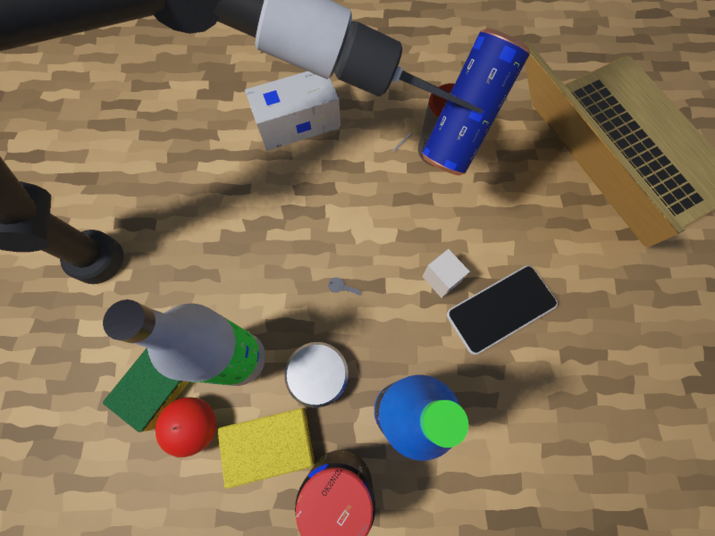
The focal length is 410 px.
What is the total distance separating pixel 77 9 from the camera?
299 millimetres

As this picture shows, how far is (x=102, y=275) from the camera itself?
0.599 m

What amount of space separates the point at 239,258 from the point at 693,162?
0.742 meters

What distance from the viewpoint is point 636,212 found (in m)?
0.556

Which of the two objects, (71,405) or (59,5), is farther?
(71,405)

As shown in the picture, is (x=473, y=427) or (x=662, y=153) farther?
(x=662, y=153)

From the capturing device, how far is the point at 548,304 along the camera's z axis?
60.0 centimetres

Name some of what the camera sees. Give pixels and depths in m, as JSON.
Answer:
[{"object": "jar", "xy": [336, 498], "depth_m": 0.406}, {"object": "box", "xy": [294, 108], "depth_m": 0.628}, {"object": "sponge", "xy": [265, 448], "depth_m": 0.518}, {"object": "block", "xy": [445, 272], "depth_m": 0.566}]

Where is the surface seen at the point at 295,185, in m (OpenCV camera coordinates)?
(-0.101, -0.134, 0.669)

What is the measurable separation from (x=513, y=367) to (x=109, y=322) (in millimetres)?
500

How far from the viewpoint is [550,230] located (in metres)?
0.644

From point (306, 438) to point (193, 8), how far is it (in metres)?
0.472

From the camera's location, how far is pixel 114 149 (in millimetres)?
690

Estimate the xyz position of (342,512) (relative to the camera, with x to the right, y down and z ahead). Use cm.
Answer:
(-1.4, 23.8, 40.2)

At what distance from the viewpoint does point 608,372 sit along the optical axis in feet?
1.898

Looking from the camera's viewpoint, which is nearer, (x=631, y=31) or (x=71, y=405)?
(x=71, y=405)

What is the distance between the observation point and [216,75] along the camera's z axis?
2.414ft

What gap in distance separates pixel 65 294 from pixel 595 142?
0.769m
